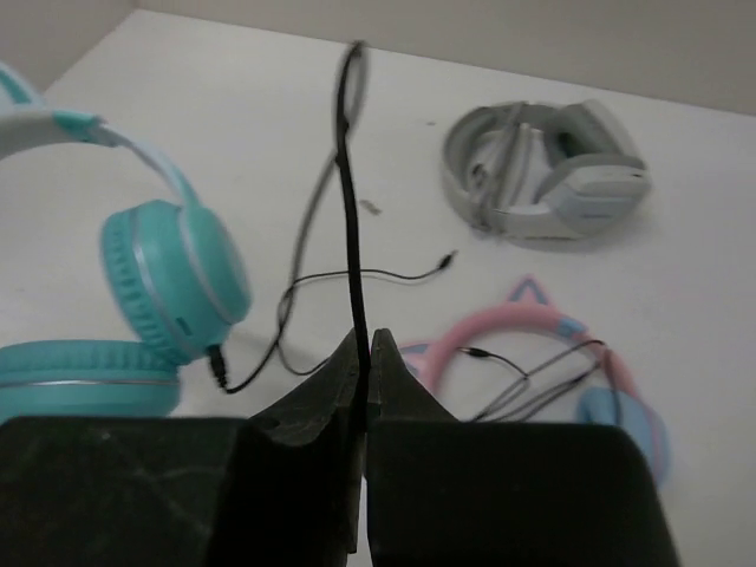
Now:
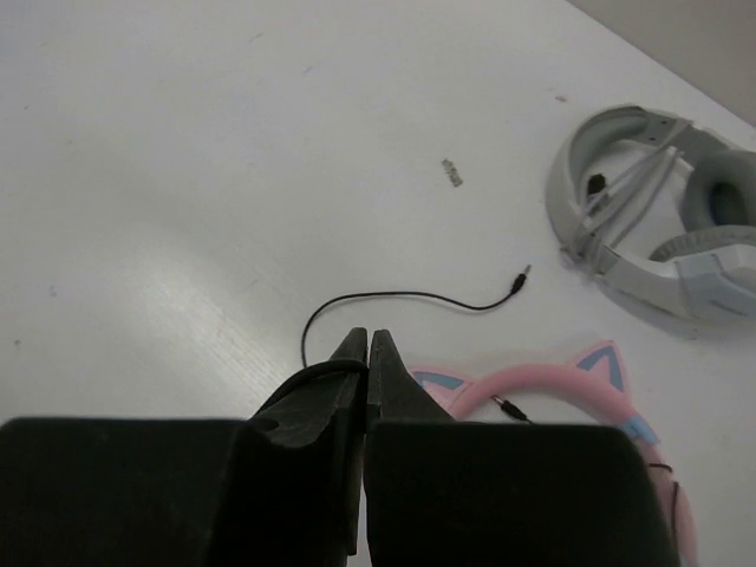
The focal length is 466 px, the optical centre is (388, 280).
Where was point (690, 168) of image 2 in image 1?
[541, 132]
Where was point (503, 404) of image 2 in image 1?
[469, 351]
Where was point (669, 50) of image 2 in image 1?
[496, 58]
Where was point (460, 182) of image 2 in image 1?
[379, 211]
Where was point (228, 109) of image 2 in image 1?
hidden
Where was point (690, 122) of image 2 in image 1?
[524, 102]
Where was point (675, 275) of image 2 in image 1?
[549, 209]
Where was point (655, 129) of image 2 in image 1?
[502, 117]
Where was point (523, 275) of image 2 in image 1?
[450, 255]
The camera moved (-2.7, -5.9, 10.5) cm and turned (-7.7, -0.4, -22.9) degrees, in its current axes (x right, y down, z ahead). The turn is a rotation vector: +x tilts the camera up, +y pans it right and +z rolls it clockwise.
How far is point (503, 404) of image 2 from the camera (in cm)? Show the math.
Same point in image 1: (469, 351)
Lens distortion: small
Without the rotation = (469, 351) rotated by (7.7, 0.4, 22.9) degrees = (450, 316)
Disparity in y = 316 − 404 = -88 px
Pixels from centre = 316 − 280 = 36 px
Depth = (focal length × move down − pixels from centre × move ahead) / disparity = (466 × (-5.9) − 36 × 10.5) / (-88) = (-2749.4 − 378) / (-88) = -3127.4 / (-88) = 35.5 cm
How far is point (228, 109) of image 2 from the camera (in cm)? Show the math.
Same point in image 1: hidden, so can't triangulate
Depth by eye ≈ 41.7 cm
